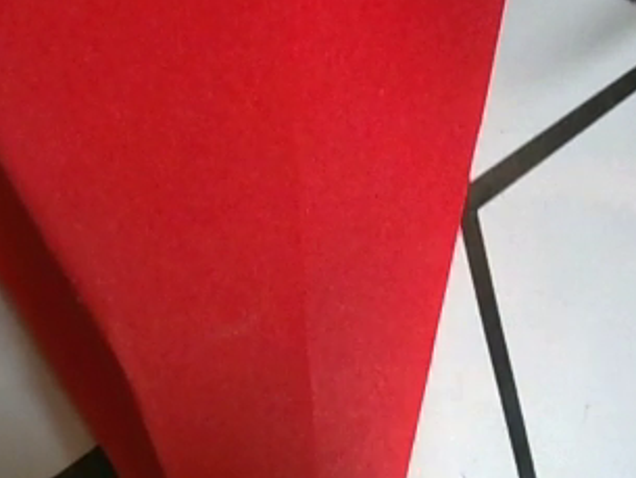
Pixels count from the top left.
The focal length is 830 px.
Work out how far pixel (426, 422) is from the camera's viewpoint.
10.3 centimeters

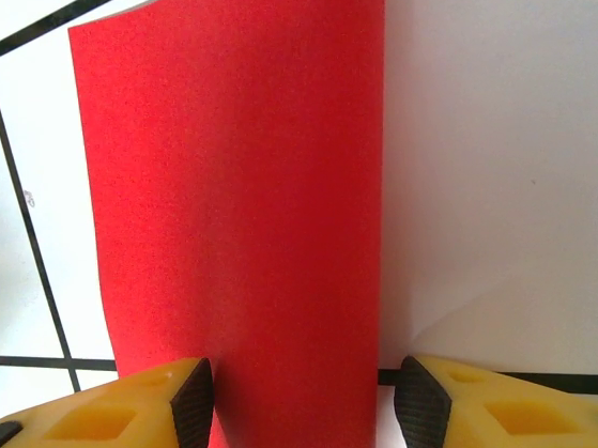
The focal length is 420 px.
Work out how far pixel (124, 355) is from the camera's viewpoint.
12.7 centimeters

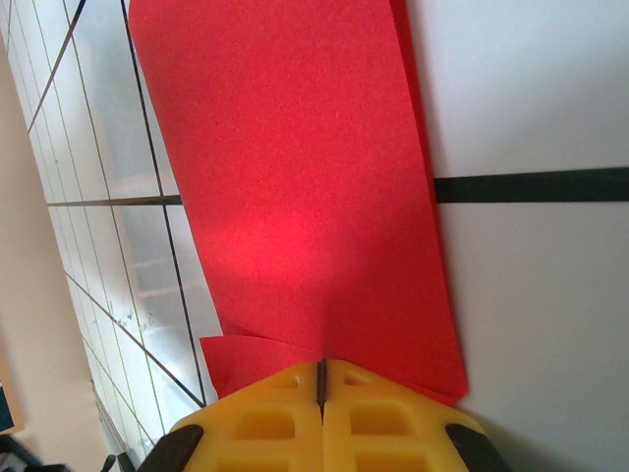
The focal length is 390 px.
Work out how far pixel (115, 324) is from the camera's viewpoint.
33.2 centimeters

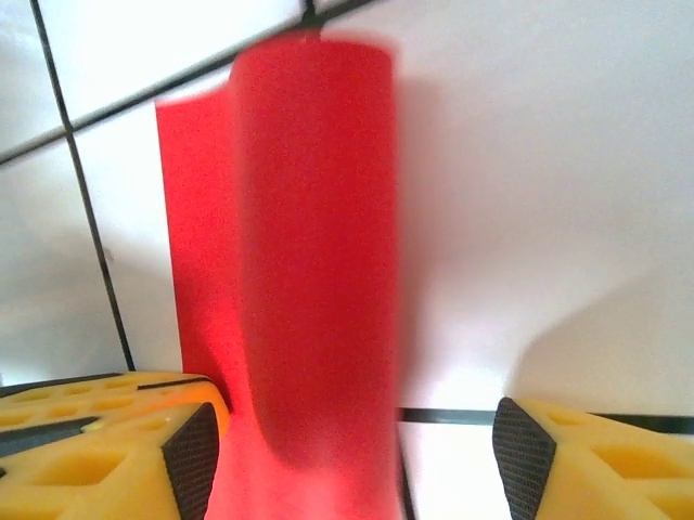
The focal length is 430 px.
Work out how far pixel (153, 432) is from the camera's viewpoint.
7.5 centimeters

